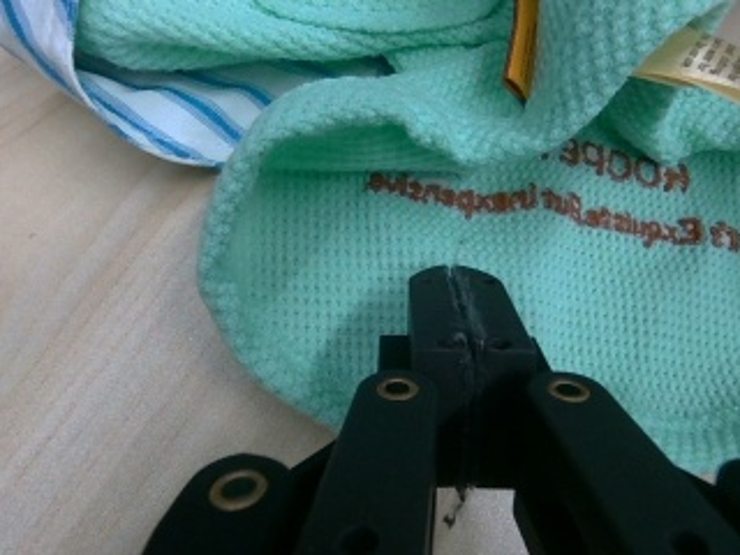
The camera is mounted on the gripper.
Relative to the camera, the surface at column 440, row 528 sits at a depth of 8.7 cm.
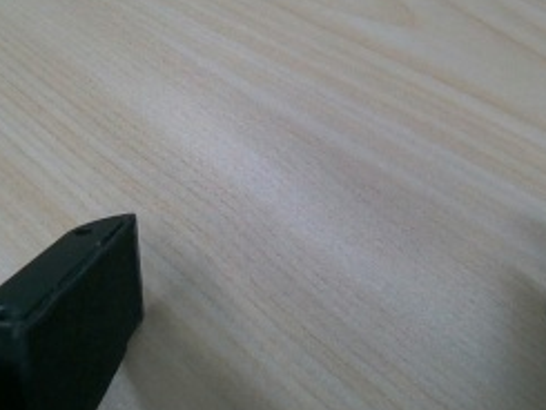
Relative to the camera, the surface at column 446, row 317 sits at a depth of 9.8 cm.
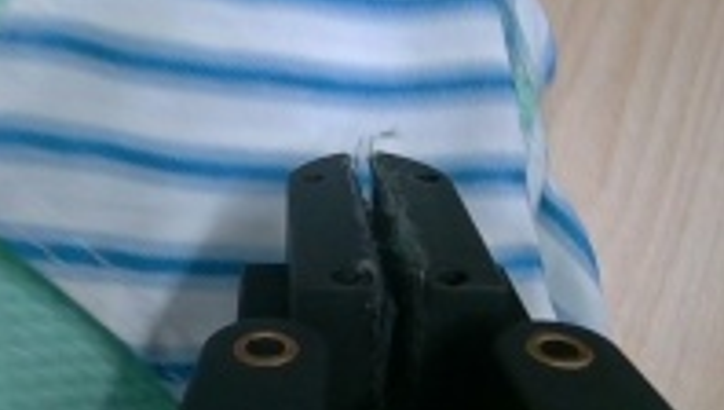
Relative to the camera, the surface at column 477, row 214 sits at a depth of 12.2 cm.
